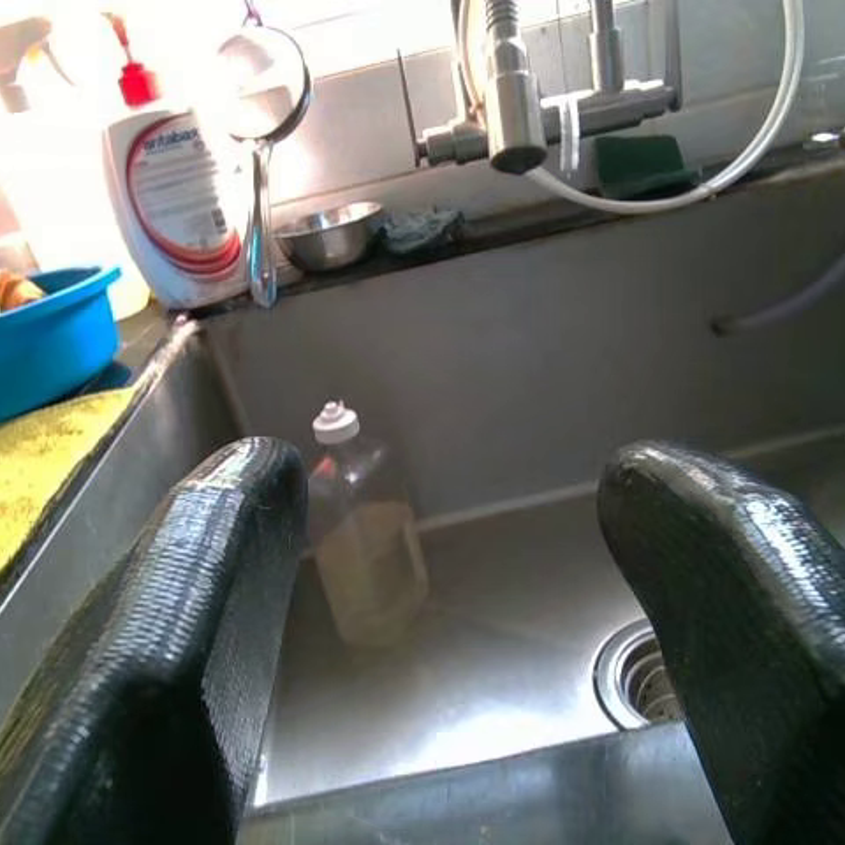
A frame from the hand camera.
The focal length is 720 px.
Tell me how wide the steel bowl at (331, 238) is. Answer in a sentence.
In reality, the steel bowl at (331, 238) is 7.0 cm wide.
